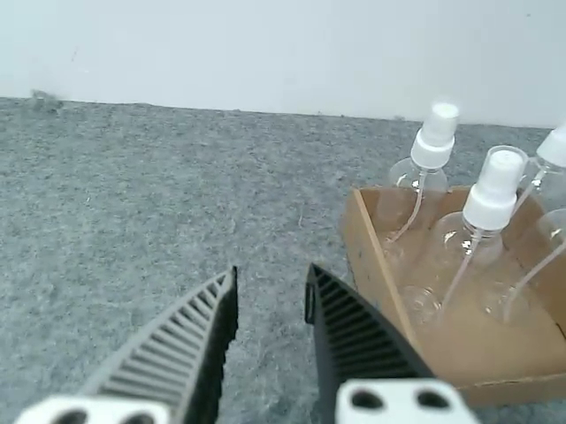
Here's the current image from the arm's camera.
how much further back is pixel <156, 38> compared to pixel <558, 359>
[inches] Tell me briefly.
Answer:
By about 6.8 inches.
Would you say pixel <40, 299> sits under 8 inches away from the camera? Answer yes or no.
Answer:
No.
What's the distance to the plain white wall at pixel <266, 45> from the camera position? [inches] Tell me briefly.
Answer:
Maybe 19.3 inches.
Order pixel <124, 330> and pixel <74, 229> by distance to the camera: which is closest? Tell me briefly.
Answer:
Pixel <124, 330>, by the look of it.
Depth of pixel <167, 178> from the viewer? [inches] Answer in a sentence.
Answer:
The camera is 16.4 inches from pixel <167, 178>.
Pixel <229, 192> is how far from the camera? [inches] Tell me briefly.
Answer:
16.1 inches from the camera.
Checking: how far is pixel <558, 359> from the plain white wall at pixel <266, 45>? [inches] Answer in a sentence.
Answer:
It's about 17.1 inches.
